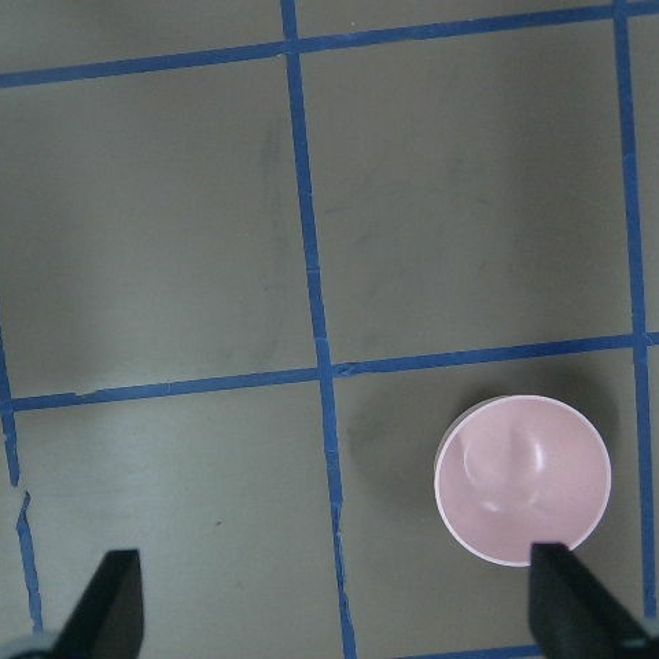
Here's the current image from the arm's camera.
Q: how far in front of the tool tip is the small deep pink bowl at (522, 479), along the approach
A rough figure will do. Tell me briefly.
A: The small deep pink bowl at (522, 479): 31 cm.
Q: how much do we shift the wrist sideways to center the fingers on the small deep pink bowl at (522, 479)
A rough figure will do. Answer in a sentence.
A: It comes to 16 cm to the right.
